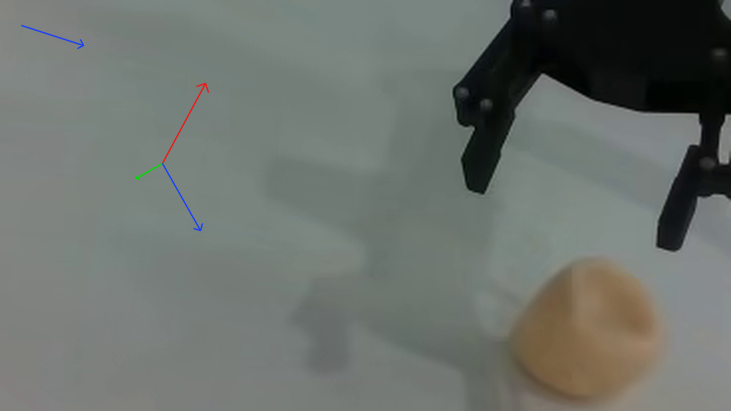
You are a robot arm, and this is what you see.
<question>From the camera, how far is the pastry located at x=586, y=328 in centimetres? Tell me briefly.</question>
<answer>The depth of the pastry located at x=586, y=328 is 48.6 cm.</answer>
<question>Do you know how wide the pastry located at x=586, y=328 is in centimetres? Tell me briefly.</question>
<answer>For the pastry located at x=586, y=328, the width is 5.3 cm.</answer>
